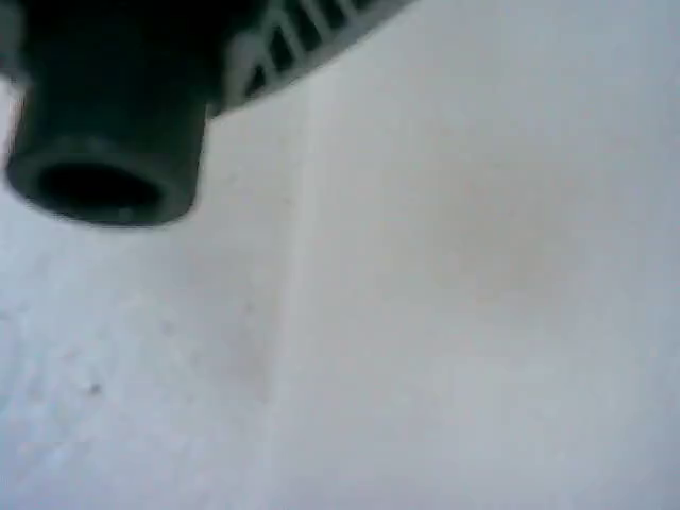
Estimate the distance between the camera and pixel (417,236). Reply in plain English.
20.6cm from the camera.

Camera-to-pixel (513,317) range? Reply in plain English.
19.8cm from the camera.

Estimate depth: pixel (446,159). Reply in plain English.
It's about 20.7cm away.

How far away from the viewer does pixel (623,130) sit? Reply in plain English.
The depth is 19.8cm.

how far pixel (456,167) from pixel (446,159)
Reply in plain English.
It comes to 0.5cm.

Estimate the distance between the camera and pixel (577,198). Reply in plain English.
Pixel (577,198) sits about 19.8cm away.

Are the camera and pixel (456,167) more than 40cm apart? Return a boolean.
False

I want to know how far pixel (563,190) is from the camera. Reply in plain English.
Its depth is about 19.9cm.

